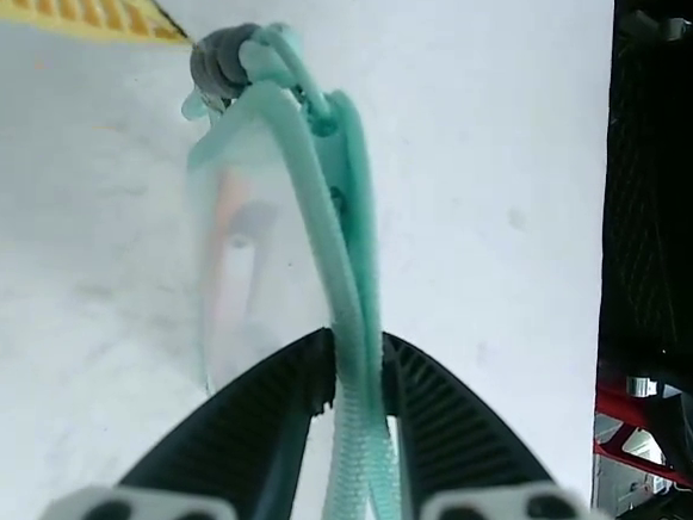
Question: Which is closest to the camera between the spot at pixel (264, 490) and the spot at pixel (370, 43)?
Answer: spot at pixel (264, 490)

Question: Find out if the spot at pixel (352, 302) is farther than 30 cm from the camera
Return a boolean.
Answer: False

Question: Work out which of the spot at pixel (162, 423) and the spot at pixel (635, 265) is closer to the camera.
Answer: spot at pixel (162, 423)

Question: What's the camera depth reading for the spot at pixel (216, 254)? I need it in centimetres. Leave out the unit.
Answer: 28.6

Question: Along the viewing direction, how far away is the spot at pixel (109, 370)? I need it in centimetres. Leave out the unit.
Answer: 27.3

